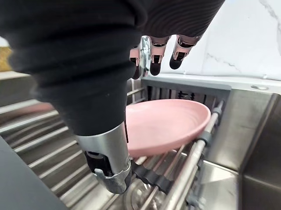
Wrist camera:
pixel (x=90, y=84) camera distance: 1.8 inches.
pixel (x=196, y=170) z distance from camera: 4.9 inches.
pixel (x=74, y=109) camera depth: 1.9 inches.
